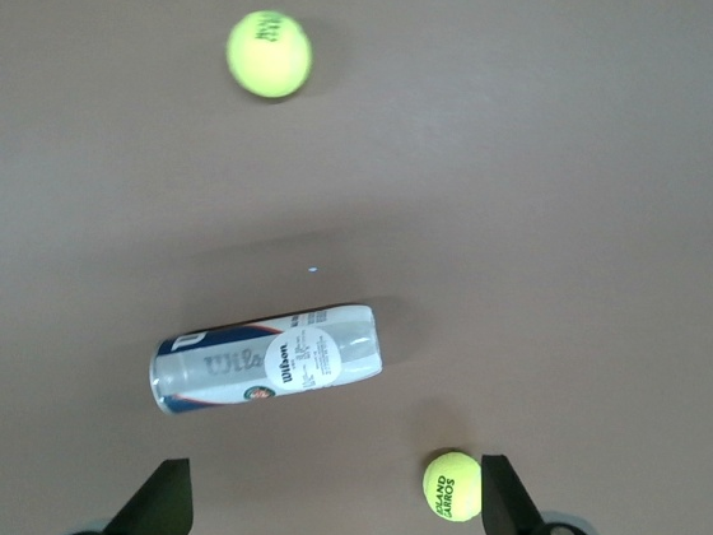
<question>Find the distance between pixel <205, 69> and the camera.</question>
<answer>~0.466 m.</answer>
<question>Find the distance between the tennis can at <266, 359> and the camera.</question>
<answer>~0.453 m.</answer>
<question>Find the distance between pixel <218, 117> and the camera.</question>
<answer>~0.475 m.</answer>
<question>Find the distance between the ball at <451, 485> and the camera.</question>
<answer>~0.492 m.</answer>
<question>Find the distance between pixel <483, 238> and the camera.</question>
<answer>~0.495 m.</answer>
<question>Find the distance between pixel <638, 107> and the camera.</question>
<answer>~0.467 m.</answer>
